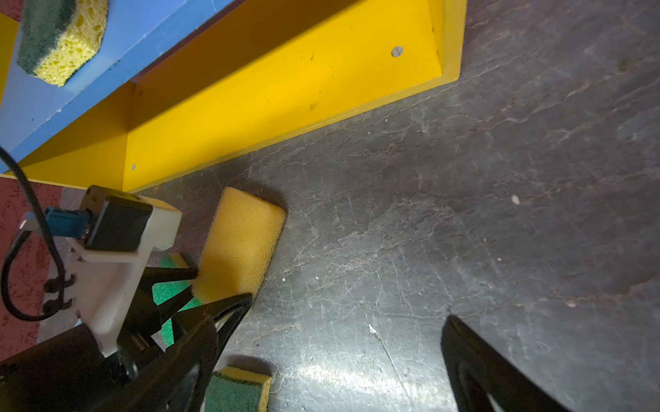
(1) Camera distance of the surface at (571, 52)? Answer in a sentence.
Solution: The range from the camera to the surface at (571, 52) is 6.2 in.
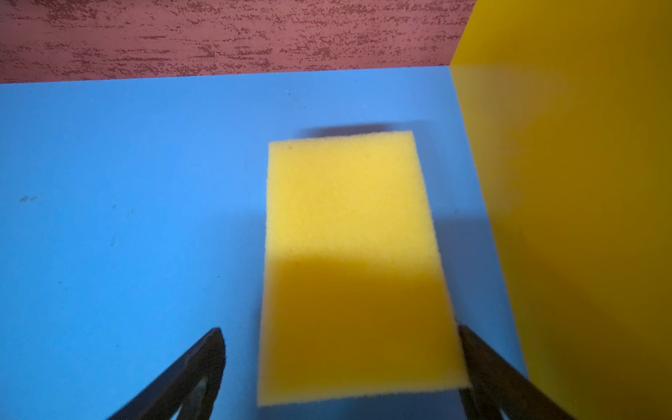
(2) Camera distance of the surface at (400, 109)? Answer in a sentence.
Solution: The range from the camera to the surface at (400, 109) is 6.2 in.
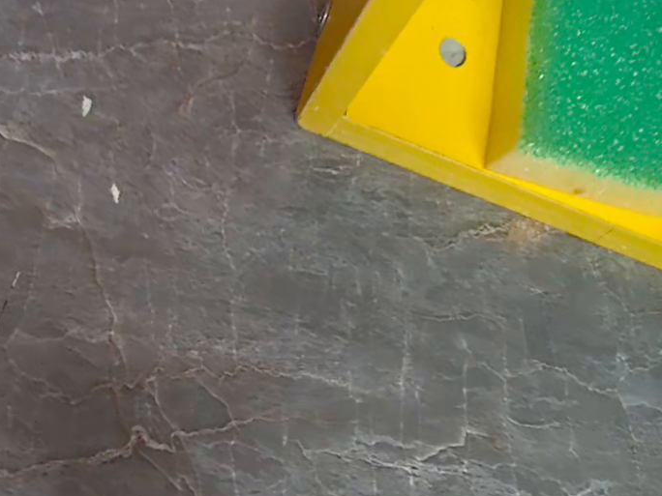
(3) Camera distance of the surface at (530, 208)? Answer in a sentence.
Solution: The range from the camera to the surface at (530, 208) is 10.0 in.
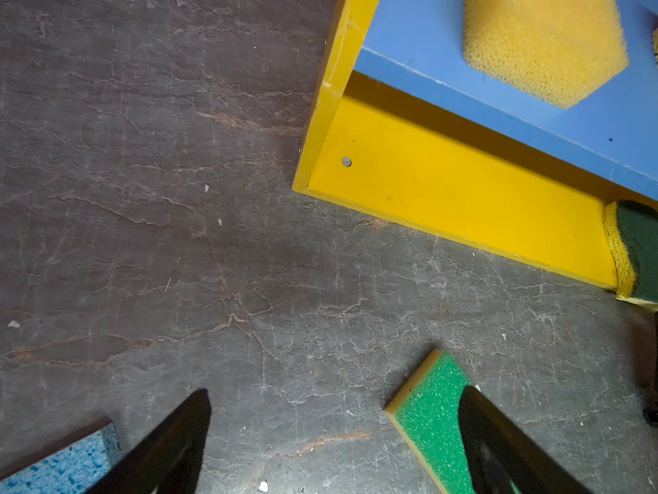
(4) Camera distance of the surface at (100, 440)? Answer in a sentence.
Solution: The range from the camera to the surface at (100, 440) is 6.5 in.
